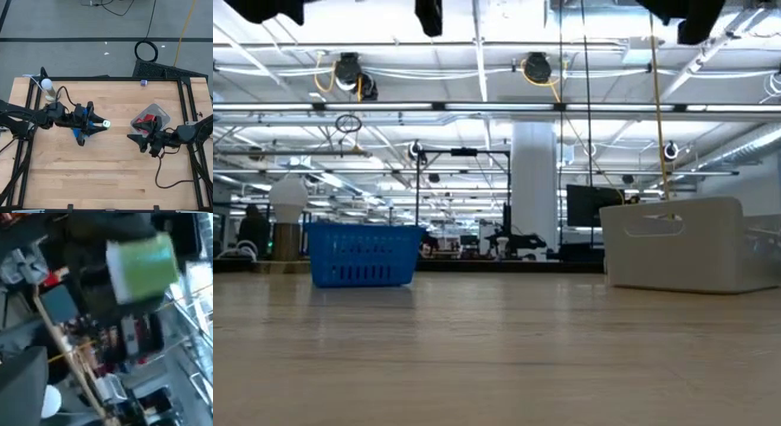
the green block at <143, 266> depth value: 0.6 ft.
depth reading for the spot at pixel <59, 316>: 7.3 ft.
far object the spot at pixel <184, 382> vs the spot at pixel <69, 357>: The spot at pixel <184, 382>.
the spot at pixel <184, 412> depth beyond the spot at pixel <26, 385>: 15.3 ft.
